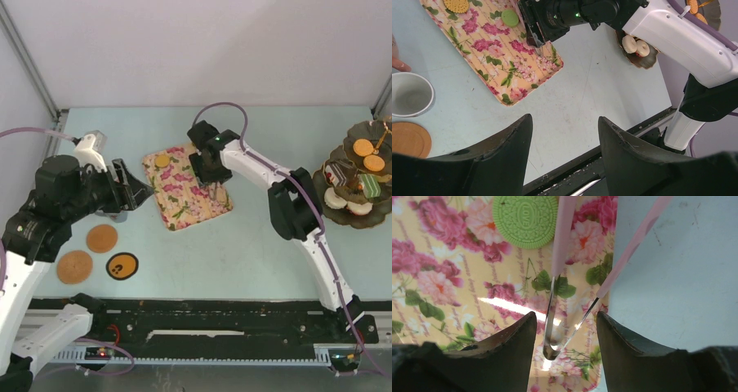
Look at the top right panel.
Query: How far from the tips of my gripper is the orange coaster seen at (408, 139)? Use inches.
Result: 13.3 inches.
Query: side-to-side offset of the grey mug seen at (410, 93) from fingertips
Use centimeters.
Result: 28.1 centimeters left.
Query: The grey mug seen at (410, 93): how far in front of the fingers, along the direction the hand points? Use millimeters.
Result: 126 millimeters.
